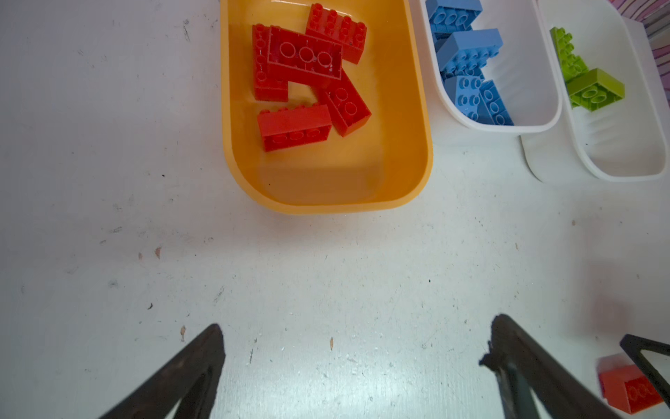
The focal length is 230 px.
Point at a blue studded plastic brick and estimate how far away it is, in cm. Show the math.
Position in the image: (466, 50)
Endpoints: (465, 31), (473, 69)
Span in the image = √((473 − 465)² + (69 − 31)²) = 39 px
Real span ≈ 4.0 cm
Depth = focal length × real span ÷ span in the image = 230 × 4.0 ÷ 39 = 23.6 cm
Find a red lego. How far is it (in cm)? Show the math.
Position in the image: (331, 27)
Endpoints: (308, 21), (364, 45)
Span in the image = √((364 − 308)² + (45 − 21)²) = 61 px
Real span ≈ 6.2 cm
Depth = focal length × real span ÷ span in the image = 230 × 6.2 ÷ 61 = 23.4 cm
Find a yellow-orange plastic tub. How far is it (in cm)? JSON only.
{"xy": [368, 170], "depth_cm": 25.2}
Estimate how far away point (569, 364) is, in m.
0.275
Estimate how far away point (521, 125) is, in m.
0.287
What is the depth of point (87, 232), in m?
0.183
